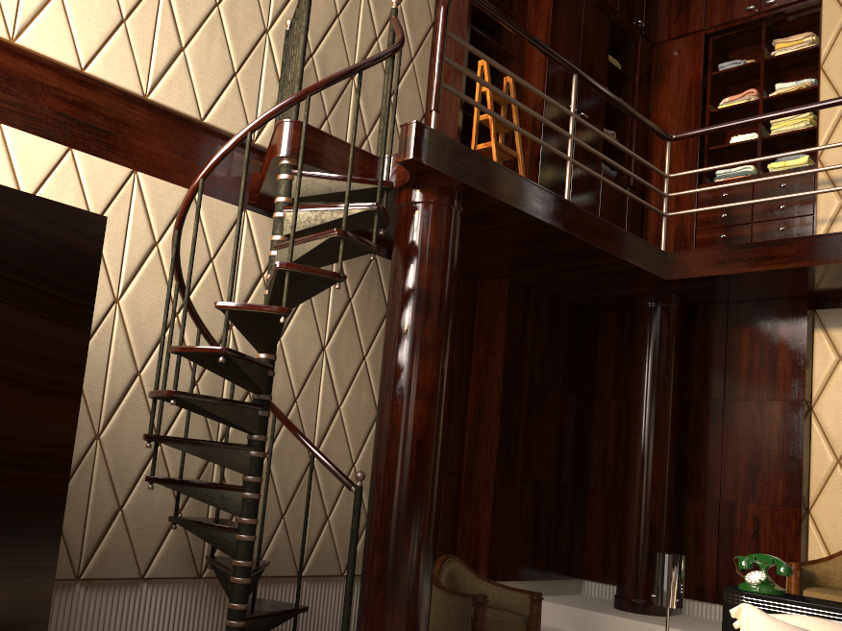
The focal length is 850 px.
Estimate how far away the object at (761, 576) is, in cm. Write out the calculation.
Edges: (738, 572), (792, 572)
True span ≈ 19.2 cm
Apparent span = 792 - 738 = 54 px
Depth = focal length × true span / apparent span = 850 × 19.2 / 54 = 302.2 cm
